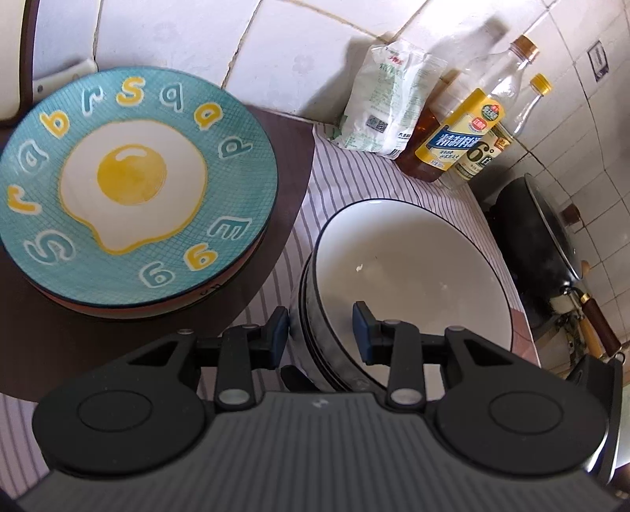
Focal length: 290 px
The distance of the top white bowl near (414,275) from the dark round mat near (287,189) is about 13.6 cm.
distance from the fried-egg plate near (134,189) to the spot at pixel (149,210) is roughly 2.0 cm
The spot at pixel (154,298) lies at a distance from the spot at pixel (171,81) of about 18.3 cm.
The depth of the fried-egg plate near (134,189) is 16.1 cm.
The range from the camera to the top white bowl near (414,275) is 18.2 cm.
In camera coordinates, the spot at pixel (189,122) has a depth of 20.5 cm.
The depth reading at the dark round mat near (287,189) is 25.9 cm.
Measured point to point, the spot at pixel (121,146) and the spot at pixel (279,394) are 19.9 cm apart.
